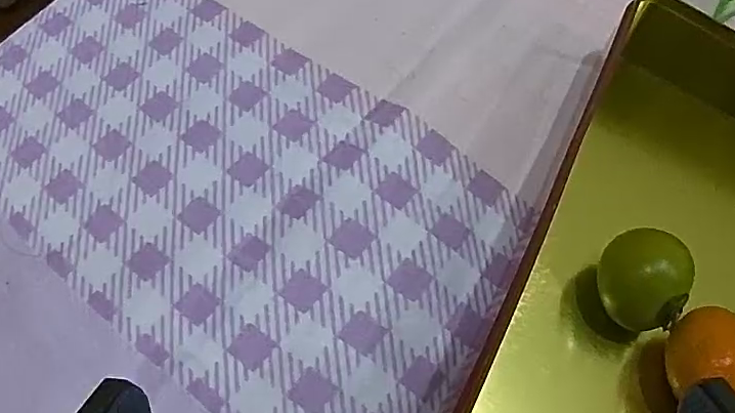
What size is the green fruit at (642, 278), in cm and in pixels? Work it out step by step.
Actual size: about 3.7 cm
Edges: (624, 329), (660, 230)
Size in pixels = sqrt((660 - 624)^2 + (329 - 230)^2) = 105 px
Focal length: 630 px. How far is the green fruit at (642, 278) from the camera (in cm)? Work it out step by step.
Depth = focal length * actual size / size in pixels = 630 * 3.7 / 105 = 22.2 cm
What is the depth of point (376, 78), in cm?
26.8
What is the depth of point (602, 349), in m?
0.22
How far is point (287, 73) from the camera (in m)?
0.26
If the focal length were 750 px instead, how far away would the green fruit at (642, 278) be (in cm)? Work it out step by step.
Depth = focal length * actual size / size in pixels = 750 * 3.7 / 105 = 26.4 cm
